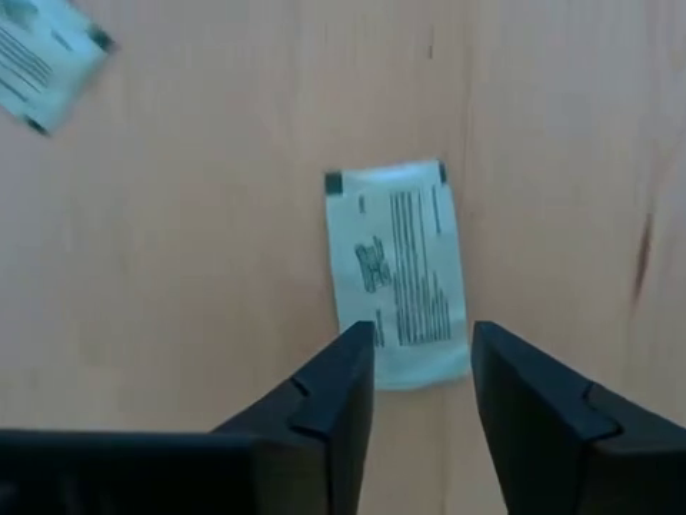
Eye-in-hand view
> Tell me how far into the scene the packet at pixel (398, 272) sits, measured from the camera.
127 millimetres.
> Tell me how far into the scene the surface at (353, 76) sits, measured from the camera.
129 millimetres.
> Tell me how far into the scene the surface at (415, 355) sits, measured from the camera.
127 millimetres.
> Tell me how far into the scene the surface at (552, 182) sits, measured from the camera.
125 millimetres.
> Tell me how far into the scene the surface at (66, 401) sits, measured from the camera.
135 millimetres.
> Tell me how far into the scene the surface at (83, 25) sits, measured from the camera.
134 millimetres.
